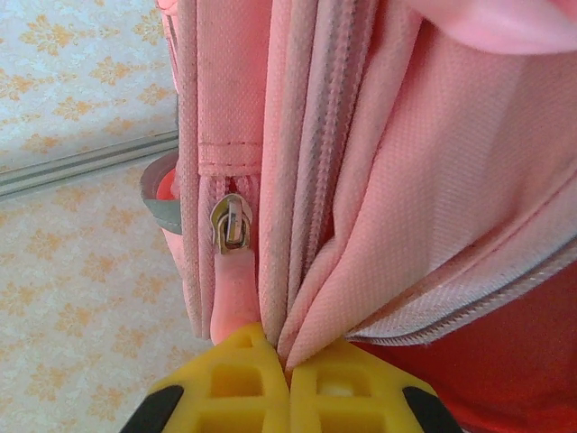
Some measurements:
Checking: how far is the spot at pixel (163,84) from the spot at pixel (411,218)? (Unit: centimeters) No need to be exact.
61cm
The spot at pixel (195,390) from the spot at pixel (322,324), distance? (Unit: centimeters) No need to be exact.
3cm
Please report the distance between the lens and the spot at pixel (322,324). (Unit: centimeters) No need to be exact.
7cm
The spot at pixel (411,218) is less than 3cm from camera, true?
no
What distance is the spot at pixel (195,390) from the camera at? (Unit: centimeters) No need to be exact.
6cm
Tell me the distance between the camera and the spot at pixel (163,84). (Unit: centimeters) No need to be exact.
58cm
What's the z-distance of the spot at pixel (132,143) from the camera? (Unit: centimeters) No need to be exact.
69cm
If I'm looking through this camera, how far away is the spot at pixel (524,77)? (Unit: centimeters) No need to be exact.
6cm
